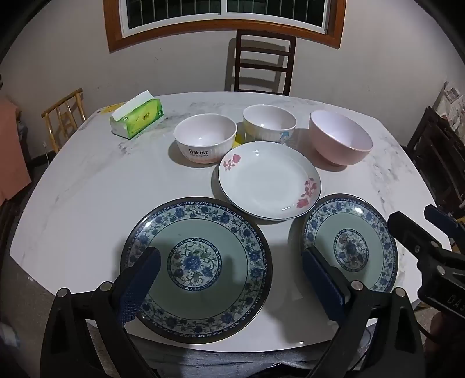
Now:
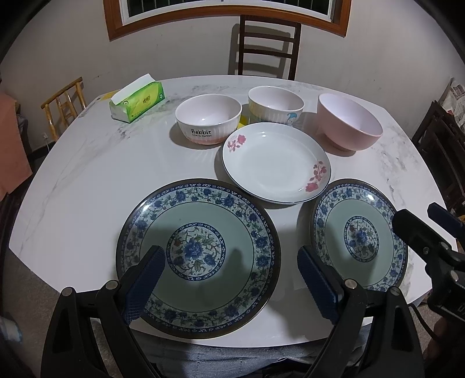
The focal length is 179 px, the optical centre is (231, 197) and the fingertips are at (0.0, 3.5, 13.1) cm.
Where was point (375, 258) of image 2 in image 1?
[365, 267]
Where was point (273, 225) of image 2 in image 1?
[265, 240]
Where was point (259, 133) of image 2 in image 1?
[254, 151]
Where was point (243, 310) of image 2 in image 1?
[239, 318]
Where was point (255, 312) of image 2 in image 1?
[249, 319]
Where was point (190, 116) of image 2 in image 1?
[188, 136]
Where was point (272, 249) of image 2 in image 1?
[264, 262]
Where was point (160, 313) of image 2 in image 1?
[162, 320]
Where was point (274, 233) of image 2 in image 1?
[266, 247]
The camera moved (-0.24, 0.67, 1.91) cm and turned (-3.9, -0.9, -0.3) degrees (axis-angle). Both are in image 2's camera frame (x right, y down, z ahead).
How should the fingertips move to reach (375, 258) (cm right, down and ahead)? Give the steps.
Match in image 1: (365, 267)
Lens distortion: too large to triangulate
Depth by eye ≈ 18.8 cm
Right of the camera ≈ 21.0 cm
Down from the camera ≈ 8.8 cm
From the fingertips = (right, down, depth) − fingertips = (21.0, 8.8, 18.8) − (0.0, 3.5, 13.1) = (21.0, 5.3, 5.7) cm
Is that point where the fingertips would close? no
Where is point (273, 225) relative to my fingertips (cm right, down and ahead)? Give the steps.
Match in image 1: (265, 240)
Lens distortion: small
Corrected for the turn = (265, 240) rotated by (3.9, 0.9, 0.3) degrees = (267, 228)
Shift in x = 267 − 273 = -6 px, too small to triangulate
Depth by eye ≈ 20.2 cm
Right of the camera = (x − centre x) × depth / focal length = (273 − 231) × 20.2 / 179 = 4.7 cm
Down from the camera = (y − centre y) × depth / focal length = (225 − 197) × 20.2 / 179 = 3.2 cm
From the fingertips = (right, down, depth) − fingertips = (4.7, 3.2, 20.2) − (0.0, 3.5, 13.1) = (4.7, -0.3, 7.1) cm
Is that point where the fingertips would close? no
